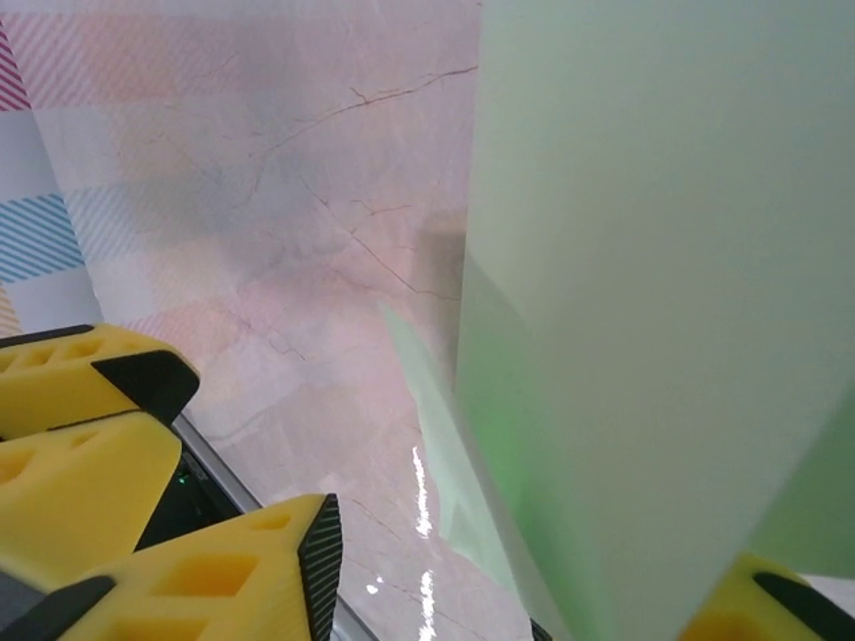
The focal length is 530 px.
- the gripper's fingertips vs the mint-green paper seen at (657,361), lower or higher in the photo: Lower.
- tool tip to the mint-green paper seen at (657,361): 51 mm.
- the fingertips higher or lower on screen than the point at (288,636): Higher.
